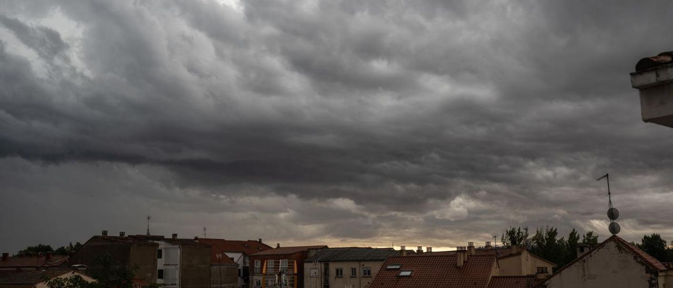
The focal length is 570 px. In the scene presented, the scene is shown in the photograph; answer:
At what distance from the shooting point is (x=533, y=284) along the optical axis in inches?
1748

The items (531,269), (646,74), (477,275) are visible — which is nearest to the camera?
(646,74)

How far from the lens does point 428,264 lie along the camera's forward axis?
186 feet

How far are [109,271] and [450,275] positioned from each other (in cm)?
3189

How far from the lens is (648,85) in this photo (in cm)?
755

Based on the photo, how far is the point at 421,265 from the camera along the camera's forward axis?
2234 inches

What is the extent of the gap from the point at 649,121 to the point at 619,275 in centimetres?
3231

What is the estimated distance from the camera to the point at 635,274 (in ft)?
115

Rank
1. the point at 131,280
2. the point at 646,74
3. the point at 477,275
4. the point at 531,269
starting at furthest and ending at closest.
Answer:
the point at 531,269
the point at 477,275
the point at 131,280
the point at 646,74

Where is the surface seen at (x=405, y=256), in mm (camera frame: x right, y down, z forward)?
(7374, 11972, 61062)

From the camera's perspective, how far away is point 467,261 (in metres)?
54.9

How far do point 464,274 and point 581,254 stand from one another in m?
15.1

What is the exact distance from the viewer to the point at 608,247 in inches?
1431

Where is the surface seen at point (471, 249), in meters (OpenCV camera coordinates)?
(14.34, 11.26, 60.88)

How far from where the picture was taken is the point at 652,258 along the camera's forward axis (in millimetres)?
36125

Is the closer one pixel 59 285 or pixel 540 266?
pixel 59 285

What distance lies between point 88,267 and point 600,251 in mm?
67546

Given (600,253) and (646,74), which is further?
(600,253)

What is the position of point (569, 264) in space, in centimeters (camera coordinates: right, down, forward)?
(1559, 805, 3838)

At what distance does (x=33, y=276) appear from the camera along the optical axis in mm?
62375

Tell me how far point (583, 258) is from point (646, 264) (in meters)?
3.84

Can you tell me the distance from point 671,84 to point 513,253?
58.1 meters
